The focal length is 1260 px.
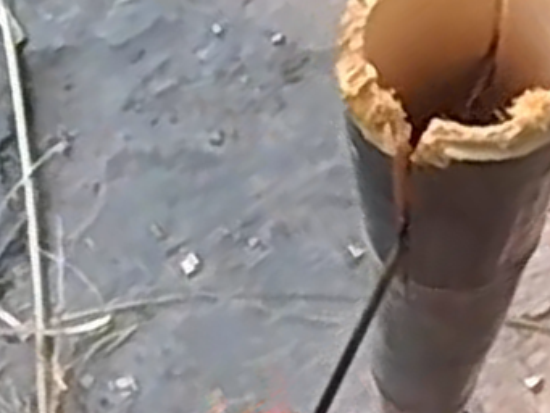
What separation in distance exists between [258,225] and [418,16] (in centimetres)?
115.3

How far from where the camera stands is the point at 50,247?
5.198 feet

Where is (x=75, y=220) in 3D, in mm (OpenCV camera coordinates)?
(-252, 17, 1594)

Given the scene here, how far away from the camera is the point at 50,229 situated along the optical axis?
1.59m

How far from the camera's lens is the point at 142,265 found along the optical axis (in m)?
1.57

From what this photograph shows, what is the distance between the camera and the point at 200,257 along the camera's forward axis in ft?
5.15

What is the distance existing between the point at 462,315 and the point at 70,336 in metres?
0.88

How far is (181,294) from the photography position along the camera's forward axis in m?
1.56

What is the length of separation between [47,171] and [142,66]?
0.615ft

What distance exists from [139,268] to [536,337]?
1.622 feet

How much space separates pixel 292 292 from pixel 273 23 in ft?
1.21

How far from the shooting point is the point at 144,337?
5.073 feet

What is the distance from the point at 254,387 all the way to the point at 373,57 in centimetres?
112.4

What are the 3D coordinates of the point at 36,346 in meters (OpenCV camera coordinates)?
(-0.288, 0.168, 1.537)

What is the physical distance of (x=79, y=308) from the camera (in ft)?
5.09

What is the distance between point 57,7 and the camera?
5.580 ft

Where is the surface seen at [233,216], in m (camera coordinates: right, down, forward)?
(-0.053, 0.013, 1.588)

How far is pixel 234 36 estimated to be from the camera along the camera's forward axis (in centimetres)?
167.2
